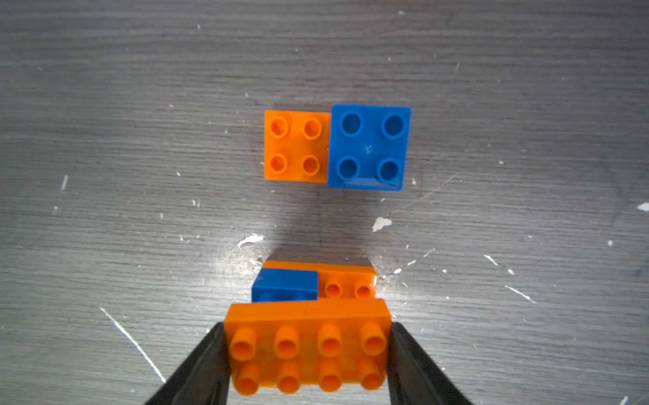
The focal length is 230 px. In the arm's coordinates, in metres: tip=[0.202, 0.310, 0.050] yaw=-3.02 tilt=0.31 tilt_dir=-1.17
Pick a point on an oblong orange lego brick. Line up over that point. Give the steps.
Oblong orange lego brick: at (306, 345)
Going straight down, the gripper lands at: (316, 332)
Gap right in the image ≈ -0.002 m
Gap up in the image ≈ 0.004 m
Image right, in the arm's axes = (cos(yaw), sin(yaw)) = (cos(-3.02), sin(-3.02)) = (-0.993, -0.121)
Image up, in the arm's axes = (-sin(yaw), cos(yaw)) = (0.121, -0.993)
Move = gap right × image right + gap up × image up = -0.002 × (-0.993, -0.121) + 0.004 × (0.121, -0.993) = (0.002, -0.004) m
Goal = tip + move = (0.202, 0.310) + (0.002, -0.004) = (0.204, 0.306) m
Length of the move = √(0.002² + (-0.004)²) = 0.004 m
Lined up before the move (within 0.02 m)? 0.004 < 0.02, so yes
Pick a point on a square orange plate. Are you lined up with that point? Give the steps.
Square orange plate: at (296, 145)
Going straight down, the gripper lands at: (316, 332)
Gap right in the image ≈ -0.013 m
Gap up in the image ≈ 0.073 m
Image right, in the arm's axes = (cos(yaw), sin(yaw)) = (cos(-3.02), sin(-3.02)) = (-0.993, -0.121)
Image up, in the arm's axes = (-sin(yaw), cos(yaw)) = (0.121, -0.993)
Move = gap right × image right + gap up × image up = -0.013 × (-0.993, -0.121) + 0.073 × (0.121, -0.993) = (0.022, -0.071) m
Goal = tip + move = (0.202, 0.310) + (0.022, -0.071) = (0.224, 0.239) m
Length of the move = √(0.022² + (-0.071)²) = 0.074 m
Lined up (within 0.02 m)? 0.074 ≥ 0.02, so no
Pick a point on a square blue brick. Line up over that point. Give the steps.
Square blue brick: at (369, 147)
Going straight down, the gripper lands at: (316, 332)
Gap right in the image ≈ 0.019 m
Gap up in the image ≈ 0.072 m
Image right, in the arm's axes = (cos(yaw), sin(yaw)) = (cos(-3.02), sin(-3.02)) = (-0.993, -0.121)
Image up, in the arm's axes = (-sin(yaw), cos(yaw)) = (0.121, -0.993)
Move = gap right × image right + gap up × image up = 0.019 × (-0.993, -0.121) + 0.072 × (0.121, -0.993) = (-0.010, -0.074) m
Goal = tip + move = (0.202, 0.310) + (-0.010, -0.074) = (0.192, 0.236) m
Length of the move = √((-0.010)² + (-0.074)²) = 0.075 m
Lined up before the move (within 0.02 m)? 0.075 ≥ 0.02, so no
